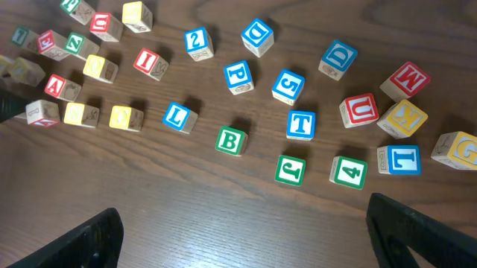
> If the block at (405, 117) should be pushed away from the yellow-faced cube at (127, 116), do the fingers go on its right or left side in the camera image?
left
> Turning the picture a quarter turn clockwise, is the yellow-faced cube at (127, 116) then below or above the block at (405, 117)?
above
